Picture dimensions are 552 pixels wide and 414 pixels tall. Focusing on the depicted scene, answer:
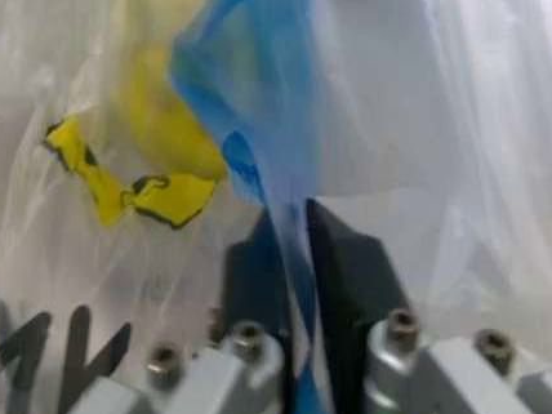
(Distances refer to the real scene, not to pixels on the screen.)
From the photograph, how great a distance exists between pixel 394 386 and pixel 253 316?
0.03 metres

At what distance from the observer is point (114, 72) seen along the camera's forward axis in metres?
0.24

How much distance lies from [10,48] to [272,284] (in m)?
0.21

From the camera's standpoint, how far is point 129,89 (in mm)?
235

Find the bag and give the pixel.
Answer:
[274, 123]

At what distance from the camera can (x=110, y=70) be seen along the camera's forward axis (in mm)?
238

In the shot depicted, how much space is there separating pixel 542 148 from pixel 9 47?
28.3 centimetres

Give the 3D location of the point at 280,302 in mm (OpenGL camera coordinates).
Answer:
(1, -17, -96)

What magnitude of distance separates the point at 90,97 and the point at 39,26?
0.127 feet

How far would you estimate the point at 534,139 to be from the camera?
0.678 feet

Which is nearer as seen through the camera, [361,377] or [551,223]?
[361,377]

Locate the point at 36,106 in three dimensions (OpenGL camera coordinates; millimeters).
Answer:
(-142, 45, -240)

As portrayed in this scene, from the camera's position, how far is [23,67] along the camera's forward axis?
234 millimetres

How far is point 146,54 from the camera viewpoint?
0.22 m

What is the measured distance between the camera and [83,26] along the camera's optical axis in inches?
9.15

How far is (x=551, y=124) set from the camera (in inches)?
7.94
